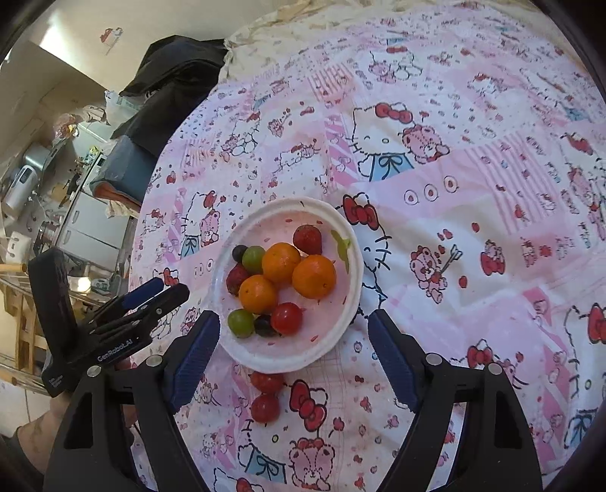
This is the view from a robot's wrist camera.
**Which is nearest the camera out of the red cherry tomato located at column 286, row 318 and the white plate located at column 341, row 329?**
white plate

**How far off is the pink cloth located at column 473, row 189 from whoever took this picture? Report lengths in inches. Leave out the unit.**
6.5

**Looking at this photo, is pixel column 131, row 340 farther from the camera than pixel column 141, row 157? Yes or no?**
no

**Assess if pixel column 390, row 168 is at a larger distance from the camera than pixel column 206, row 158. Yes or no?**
no

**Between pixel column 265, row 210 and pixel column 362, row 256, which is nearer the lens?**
pixel column 362, row 256

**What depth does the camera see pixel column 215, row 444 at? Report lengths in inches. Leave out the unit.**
7.7

